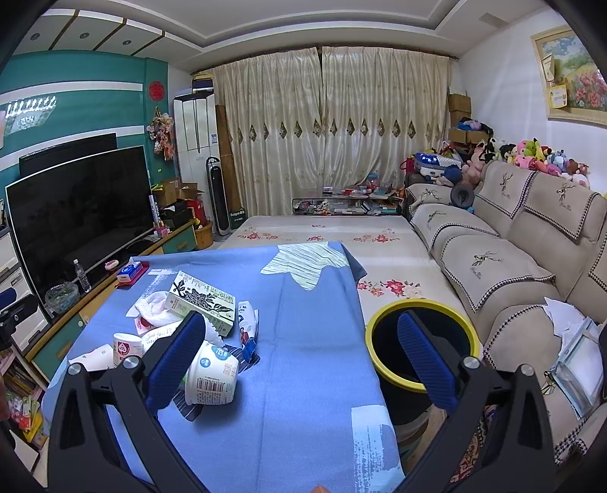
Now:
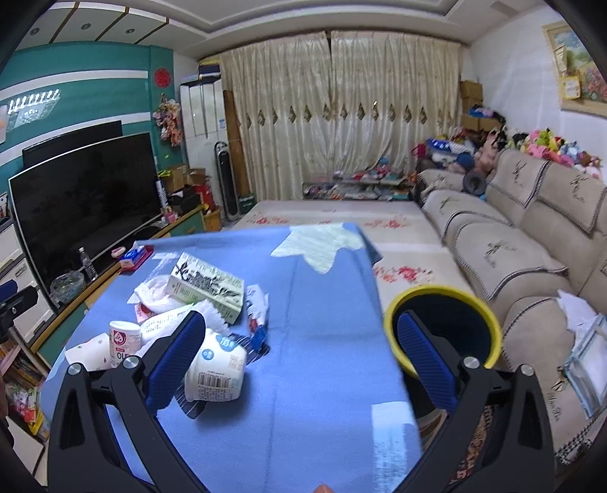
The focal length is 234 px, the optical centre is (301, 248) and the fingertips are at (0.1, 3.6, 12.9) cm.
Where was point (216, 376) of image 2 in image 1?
[212, 381]
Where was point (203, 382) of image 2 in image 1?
[201, 387]
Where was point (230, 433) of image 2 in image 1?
[226, 434]
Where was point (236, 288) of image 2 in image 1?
[229, 304]
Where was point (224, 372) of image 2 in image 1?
[219, 378]
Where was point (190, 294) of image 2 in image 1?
[187, 309]
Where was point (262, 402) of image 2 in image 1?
[253, 406]
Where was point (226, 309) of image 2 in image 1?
[220, 323]
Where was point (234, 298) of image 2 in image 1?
[227, 313]
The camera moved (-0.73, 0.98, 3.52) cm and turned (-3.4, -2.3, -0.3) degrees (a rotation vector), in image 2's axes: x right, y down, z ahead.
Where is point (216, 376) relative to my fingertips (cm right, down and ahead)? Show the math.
In image 1: (212, 381)
Lens distortion: too large to triangulate
Estimated depth ≈ 19.1 cm
Right of the camera ≈ -8.2 cm
Down from the camera ≈ 12.4 cm
Offset = (right, down, depth) - fingertips = (-8.2, 12.4, 19.1) - (0.1, 3.6, 12.9) = (-8.3, 8.8, 6.2) cm
Would closing now pinch that exact spot? no
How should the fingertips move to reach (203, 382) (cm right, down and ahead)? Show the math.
In image 1: (201, 387)
Lens distortion: too large to triangulate
Estimated depth ≈ 18.6 cm
Right of the camera ≈ -9.5 cm
Down from the camera ≈ 13.1 cm
Offset = (right, down, depth) - fingertips = (-9.5, 13.1, 18.6) - (0.1, 3.6, 12.9) = (-9.6, 9.5, 5.7) cm
Would closing now pinch that exact spot? no
